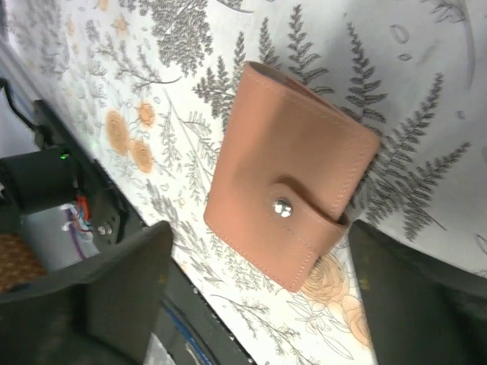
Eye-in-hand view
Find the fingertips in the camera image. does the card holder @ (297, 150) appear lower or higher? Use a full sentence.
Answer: In the camera image, the card holder @ (297, 150) appears higher than the fingertips.
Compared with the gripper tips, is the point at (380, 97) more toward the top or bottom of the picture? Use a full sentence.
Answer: The point at (380, 97) is nearer the top of the picture than the gripper tips.
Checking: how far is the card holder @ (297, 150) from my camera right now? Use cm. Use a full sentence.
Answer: In camera coordinates, the card holder has a depth of 14.7 centimetres.
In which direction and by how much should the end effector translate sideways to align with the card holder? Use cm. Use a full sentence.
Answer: For the fingers to line up with the card holder, the hand should shift 1.7 centimetres right.
